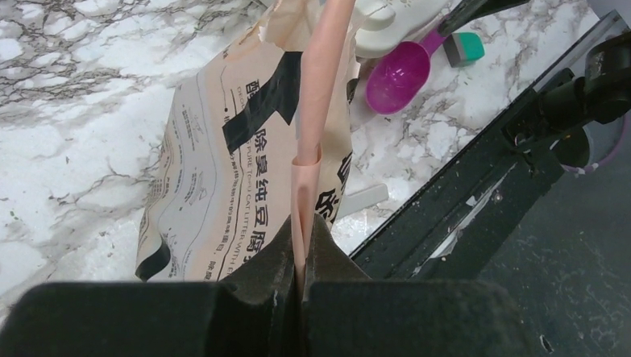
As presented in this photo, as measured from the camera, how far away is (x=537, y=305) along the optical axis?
1.482 ft

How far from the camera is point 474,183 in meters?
0.462

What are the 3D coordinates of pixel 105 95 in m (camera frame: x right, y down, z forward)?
(-0.205, -0.081, 0.343)

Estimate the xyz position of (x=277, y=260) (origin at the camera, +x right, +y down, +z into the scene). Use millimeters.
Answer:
(-10, 22, 93)

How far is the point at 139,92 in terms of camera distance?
353mm

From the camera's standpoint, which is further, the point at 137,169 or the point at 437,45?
the point at 437,45

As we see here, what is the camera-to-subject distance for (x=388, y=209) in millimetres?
414

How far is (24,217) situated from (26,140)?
69mm

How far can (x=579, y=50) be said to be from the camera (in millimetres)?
593

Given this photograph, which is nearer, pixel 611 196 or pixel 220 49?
pixel 220 49

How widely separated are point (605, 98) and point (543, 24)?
22.8 centimetres

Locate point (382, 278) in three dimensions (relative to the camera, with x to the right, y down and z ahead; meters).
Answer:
(0.076, 0.114, 0.395)

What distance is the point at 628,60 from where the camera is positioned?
0.393 meters

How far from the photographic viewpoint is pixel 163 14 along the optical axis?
37.7 cm

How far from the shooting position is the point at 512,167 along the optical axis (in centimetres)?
48.6

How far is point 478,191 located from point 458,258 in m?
0.098

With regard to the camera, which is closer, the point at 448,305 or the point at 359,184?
the point at 448,305

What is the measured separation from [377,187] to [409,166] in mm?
56

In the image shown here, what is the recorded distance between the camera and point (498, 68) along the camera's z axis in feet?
1.706

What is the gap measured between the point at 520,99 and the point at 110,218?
56.5 cm

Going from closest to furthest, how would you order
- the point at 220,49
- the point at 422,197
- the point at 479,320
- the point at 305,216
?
1. the point at 479,320
2. the point at 305,216
3. the point at 220,49
4. the point at 422,197

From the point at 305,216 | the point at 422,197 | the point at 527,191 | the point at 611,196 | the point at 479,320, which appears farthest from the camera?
the point at 611,196

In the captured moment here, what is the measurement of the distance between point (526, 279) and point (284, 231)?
46.0 centimetres
